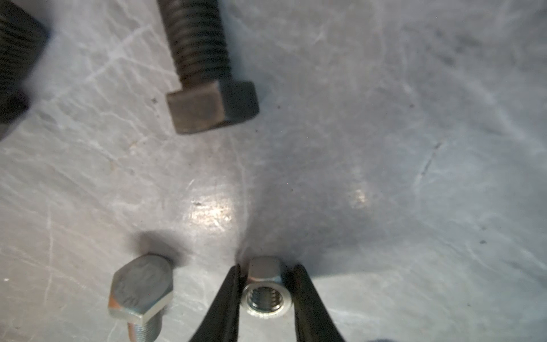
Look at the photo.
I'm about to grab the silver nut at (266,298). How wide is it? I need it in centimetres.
1.9
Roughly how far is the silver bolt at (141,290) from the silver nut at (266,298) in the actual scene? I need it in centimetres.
5.5
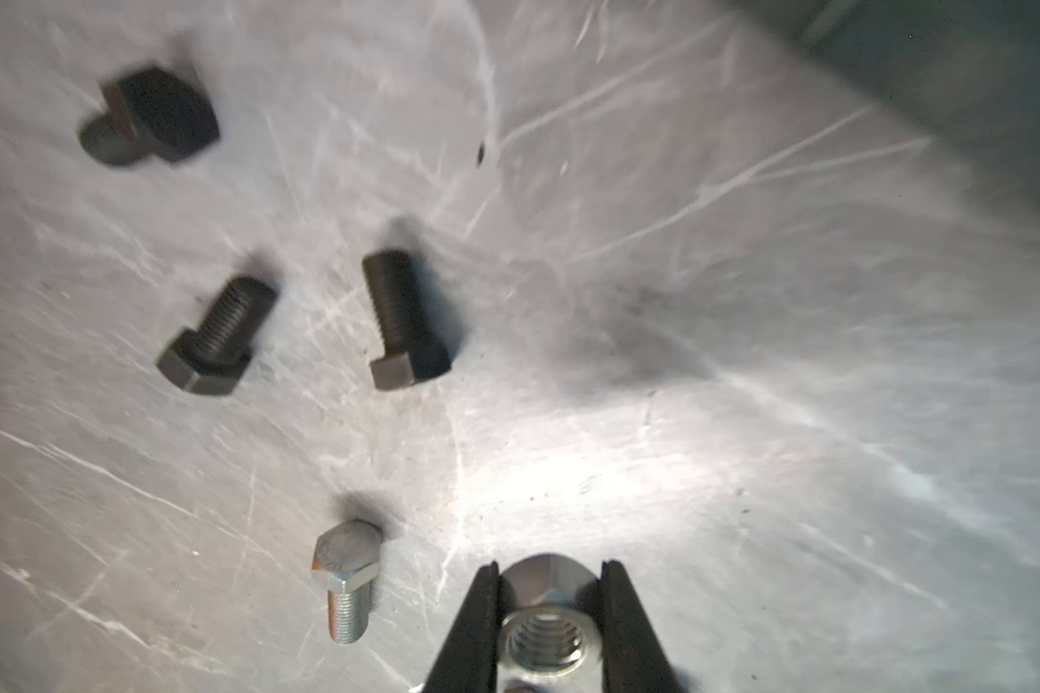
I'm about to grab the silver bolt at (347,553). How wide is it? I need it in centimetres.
2.1
